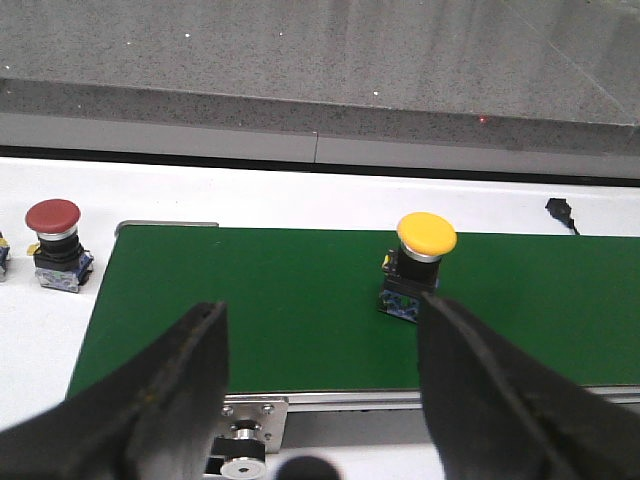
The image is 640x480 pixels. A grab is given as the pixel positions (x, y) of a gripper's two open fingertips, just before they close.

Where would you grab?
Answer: [[19, 251], [100, 230]]

